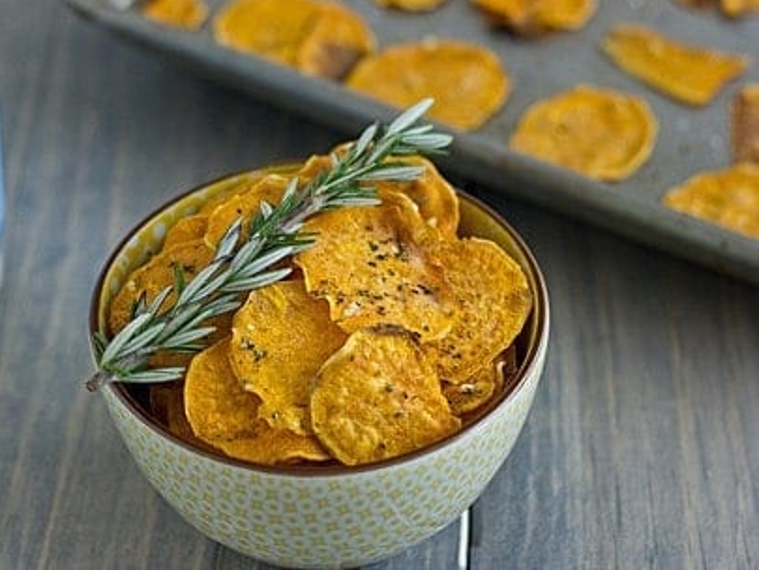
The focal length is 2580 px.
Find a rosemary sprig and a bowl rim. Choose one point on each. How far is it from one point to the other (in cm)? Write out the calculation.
Rosemary sprig: at (259, 254), depth ≈ 62.9 cm
Bowl rim: at (328, 467), depth ≈ 60.9 cm
Difference across the image ≈ 5.3 cm
Depth difference = 62.9 - 60.9 = 2.0 cm
Straight-line distance = √(difference across the image² + depth difference²) = √(5.3² + 2.0²) = 5.7 cm
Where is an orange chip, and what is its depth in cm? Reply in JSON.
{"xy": [437, 79], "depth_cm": 82.7}
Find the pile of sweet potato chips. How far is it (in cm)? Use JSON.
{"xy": [342, 329], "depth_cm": 62.2}
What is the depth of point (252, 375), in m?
0.615
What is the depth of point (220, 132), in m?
0.820
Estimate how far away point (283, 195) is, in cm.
65.0
